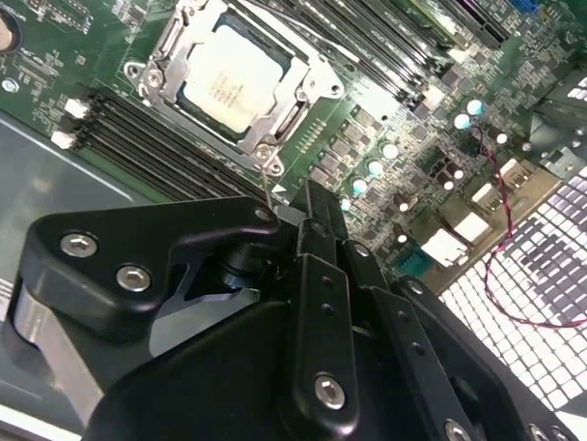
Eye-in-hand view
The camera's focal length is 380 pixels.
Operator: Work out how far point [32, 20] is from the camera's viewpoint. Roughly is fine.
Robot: It's about 20 centimetres away.
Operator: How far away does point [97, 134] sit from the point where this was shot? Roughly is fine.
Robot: About 22 centimetres.
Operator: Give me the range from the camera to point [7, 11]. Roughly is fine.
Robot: The camera is 20 centimetres from point [7, 11].
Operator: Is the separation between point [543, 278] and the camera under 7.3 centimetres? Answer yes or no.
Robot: No.
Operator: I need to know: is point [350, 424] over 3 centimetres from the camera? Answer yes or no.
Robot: Yes.
